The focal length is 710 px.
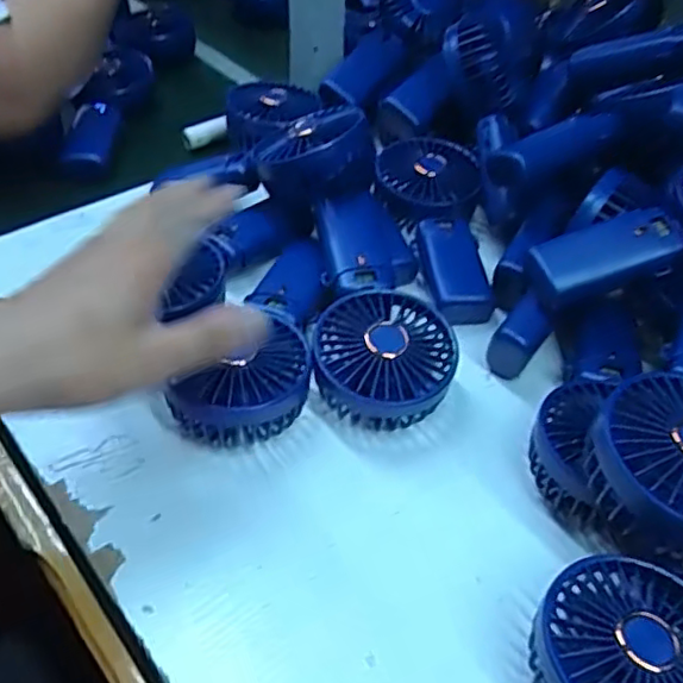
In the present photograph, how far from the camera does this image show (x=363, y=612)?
356mm

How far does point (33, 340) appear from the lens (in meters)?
0.30

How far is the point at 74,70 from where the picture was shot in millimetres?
620

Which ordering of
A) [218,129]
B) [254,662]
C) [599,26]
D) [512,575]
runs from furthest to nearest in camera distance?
[218,129] → [599,26] → [512,575] → [254,662]

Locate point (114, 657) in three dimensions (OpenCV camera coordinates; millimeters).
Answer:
(-116, 161, 362)

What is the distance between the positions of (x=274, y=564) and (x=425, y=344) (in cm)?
15.6

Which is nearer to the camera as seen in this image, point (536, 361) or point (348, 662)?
point (348, 662)

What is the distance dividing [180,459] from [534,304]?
0.796 ft

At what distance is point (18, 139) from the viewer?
679 mm

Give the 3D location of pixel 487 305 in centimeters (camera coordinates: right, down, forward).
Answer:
(10.4, -2.6, 50.6)

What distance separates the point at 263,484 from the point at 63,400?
5.07 inches

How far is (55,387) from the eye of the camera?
0.31 metres

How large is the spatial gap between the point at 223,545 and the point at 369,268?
201mm

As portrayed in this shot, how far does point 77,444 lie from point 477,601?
0.24 meters

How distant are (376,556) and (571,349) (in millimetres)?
203

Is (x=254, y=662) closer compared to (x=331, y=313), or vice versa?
(x=254, y=662)

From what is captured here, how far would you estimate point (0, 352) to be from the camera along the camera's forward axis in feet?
0.98

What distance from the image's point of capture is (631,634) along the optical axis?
314mm

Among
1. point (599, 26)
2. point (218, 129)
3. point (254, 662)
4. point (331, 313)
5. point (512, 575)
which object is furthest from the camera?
point (218, 129)

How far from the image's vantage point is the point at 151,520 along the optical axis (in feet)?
1.26

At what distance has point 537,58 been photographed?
65.7 cm

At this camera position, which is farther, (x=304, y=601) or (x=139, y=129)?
(x=139, y=129)

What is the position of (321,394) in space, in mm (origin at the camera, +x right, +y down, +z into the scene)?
(-12, 33, 446)
